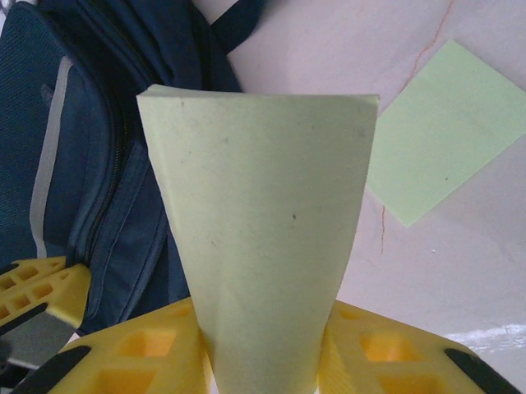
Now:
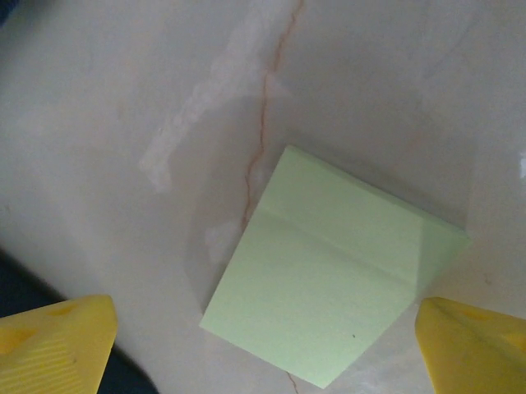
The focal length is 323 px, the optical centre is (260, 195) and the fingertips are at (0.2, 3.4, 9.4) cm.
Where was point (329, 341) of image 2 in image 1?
[426, 181]
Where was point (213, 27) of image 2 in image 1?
out of view
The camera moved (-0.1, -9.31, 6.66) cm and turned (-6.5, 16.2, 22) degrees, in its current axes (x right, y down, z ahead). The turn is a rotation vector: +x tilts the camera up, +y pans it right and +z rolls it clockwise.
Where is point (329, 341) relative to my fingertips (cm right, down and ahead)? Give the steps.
In image 1: (426, 181)
Lens distortion: small
With the camera's turn undone = (426, 181) rotated by (6.5, -16.2, -22) degrees = (305, 107)
Parallax in y = 107 − 341 = -234 px
Pixels from centre = 107 − 195 = -88 px
Depth = (focal length × move down − pixels from centre × move ahead) ÷ parallax = (323 × (-9.31) − (-88) × 6.66) ÷ (-234) = (-3007.13 − (-586.08)) ÷ (-234) = -2421.05 ÷ (-234) = 10.3 cm
Right of the camera = (x − centre x) × depth ÷ focal length = (329 − 260) × 10.3 ÷ 323 = 2.2 cm
Down from the camera = (y − centre y) × depth ÷ focal length = (341 − 195) × 10.3 ÷ 323 = 4.7 cm
From the fingertips = (right, down, depth) − fingertips = (2.2, 4.7, 10.3) − (0.2, 3.4, 9.4) = (2.0, 1.3, 0.9) cm
Would closing now pinch that exact spot? maybe
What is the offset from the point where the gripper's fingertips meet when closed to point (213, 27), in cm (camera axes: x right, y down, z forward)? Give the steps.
In image 1: out of view, so can't triangulate
Depth by eye ≈ 7.5 cm
Right of the camera = (x − centre x) × depth ÷ focal length = (213 − 260) × 7.5 ÷ 323 = -1.1 cm
Down from the camera = (y − centre y) × depth ÷ focal length = (27 − 195) × 7.5 ÷ 323 = -3.9 cm
From the fingertips = (right, down, depth) − fingertips = (-1.1, -3.9, 7.5) − (0.2, 3.4, 9.4) = (-1.3, -7.3, -1.9) cm
Would closing now pinch that exact spot? no
